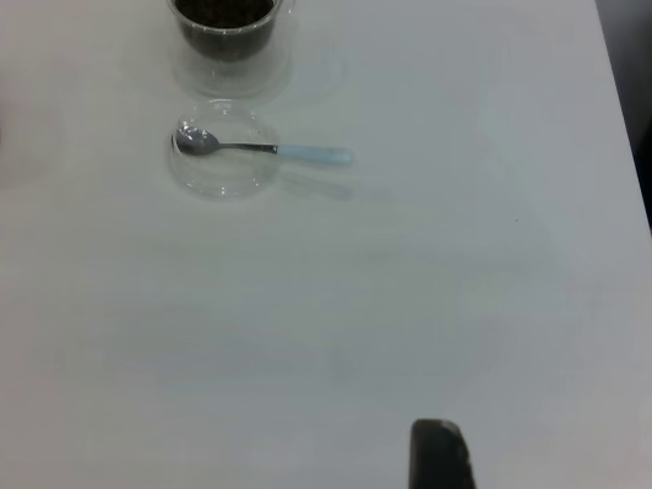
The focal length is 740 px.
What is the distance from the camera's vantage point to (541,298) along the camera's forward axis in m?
0.530

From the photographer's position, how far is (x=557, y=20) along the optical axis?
690 mm

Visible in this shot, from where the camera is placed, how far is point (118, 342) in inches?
19.36

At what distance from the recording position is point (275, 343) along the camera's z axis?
1.636 feet

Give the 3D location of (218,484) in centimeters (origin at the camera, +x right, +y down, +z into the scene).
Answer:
(-6.5, 14.5, 44.6)

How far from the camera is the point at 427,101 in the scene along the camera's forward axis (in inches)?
24.68

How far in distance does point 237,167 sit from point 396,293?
160mm

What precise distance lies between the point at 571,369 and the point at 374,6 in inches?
14.60

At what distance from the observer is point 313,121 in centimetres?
60.7

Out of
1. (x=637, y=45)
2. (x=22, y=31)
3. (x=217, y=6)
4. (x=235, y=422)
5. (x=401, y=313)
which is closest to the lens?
(x=235, y=422)

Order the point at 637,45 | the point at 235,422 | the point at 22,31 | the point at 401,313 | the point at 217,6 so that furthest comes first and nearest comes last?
the point at 637,45 > the point at 22,31 > the point at 217,6 > the point at 401,313 > the point at 235,422

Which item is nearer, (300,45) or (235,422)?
(235,422)

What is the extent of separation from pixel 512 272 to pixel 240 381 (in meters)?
0.210

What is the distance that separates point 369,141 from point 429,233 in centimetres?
9.6

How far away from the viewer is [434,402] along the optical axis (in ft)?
1.585

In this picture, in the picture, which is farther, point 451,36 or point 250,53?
point 451,36

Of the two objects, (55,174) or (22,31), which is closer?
(55,174)

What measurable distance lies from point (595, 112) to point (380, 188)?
20.1 cm

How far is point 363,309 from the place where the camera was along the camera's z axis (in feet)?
1.695

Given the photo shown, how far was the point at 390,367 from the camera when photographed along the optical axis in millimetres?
494

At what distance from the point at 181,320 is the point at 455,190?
0.757 ft

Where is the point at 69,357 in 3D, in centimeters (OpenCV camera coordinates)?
(-16.7, 7.4, 48.4)

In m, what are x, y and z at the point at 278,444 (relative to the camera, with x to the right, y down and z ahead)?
(-0.029, 0.125, 0.461)
